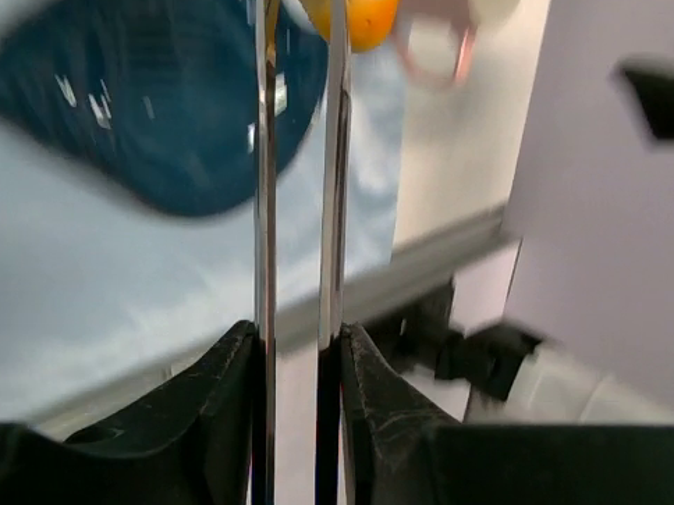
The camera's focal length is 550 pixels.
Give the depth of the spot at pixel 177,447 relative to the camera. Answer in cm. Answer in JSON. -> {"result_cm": 6.6}
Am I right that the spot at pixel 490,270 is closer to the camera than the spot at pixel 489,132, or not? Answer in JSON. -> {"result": false}
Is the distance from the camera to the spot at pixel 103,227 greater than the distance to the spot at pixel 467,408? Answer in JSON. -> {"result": false}
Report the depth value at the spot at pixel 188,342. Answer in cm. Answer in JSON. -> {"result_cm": 37.9}
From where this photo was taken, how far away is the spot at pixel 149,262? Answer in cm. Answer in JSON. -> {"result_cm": 33.7}
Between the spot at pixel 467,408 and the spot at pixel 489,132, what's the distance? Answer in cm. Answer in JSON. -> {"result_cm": 41.7}
